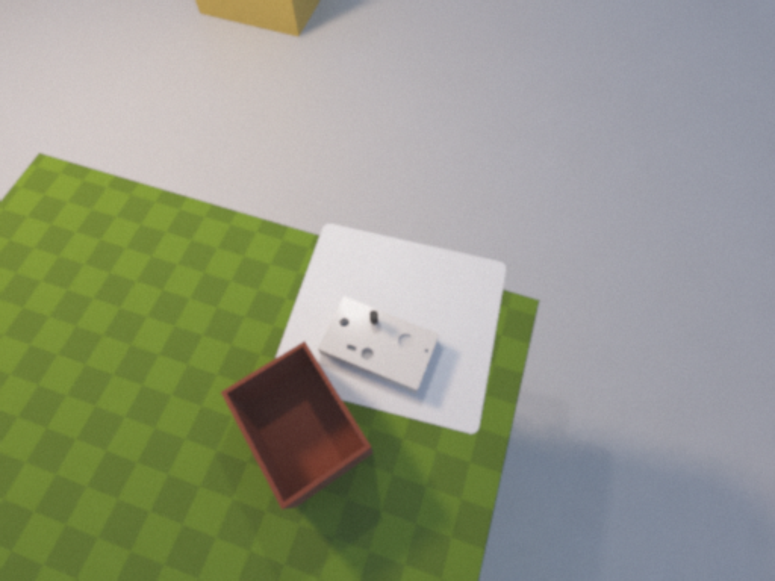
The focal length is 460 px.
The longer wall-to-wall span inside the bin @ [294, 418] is 181 mm.
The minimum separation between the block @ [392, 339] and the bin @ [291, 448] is 13 mm.
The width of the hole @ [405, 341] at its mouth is 28 mm.
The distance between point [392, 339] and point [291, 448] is 248 mm.
